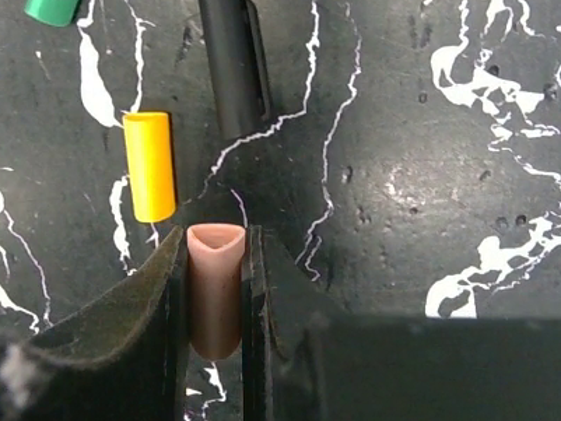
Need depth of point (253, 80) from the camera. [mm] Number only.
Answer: 144
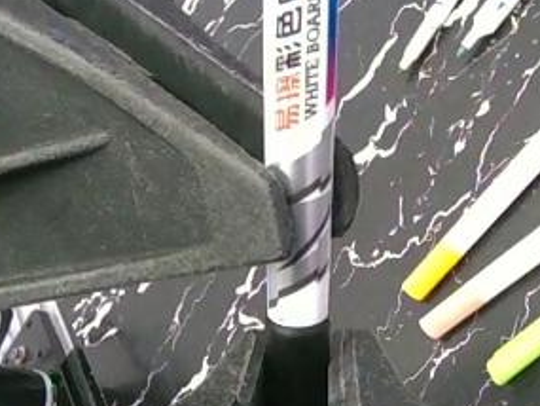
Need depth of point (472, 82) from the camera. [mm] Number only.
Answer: 380
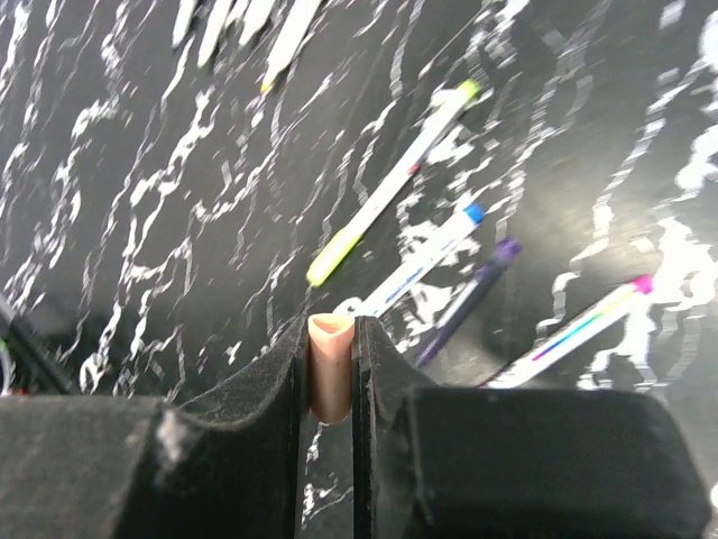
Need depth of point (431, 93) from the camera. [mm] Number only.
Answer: 247
